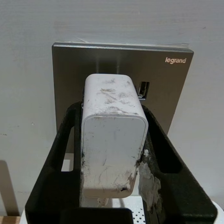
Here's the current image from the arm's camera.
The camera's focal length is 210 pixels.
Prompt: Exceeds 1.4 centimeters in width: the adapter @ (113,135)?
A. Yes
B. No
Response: A

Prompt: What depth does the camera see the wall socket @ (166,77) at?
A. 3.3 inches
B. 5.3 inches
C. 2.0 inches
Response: B

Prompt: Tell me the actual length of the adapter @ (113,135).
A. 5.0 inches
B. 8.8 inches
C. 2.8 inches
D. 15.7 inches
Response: C

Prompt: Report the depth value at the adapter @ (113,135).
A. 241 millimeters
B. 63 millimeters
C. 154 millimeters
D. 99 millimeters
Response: D

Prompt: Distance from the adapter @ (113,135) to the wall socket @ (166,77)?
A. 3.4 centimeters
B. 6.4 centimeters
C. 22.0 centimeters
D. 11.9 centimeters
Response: B

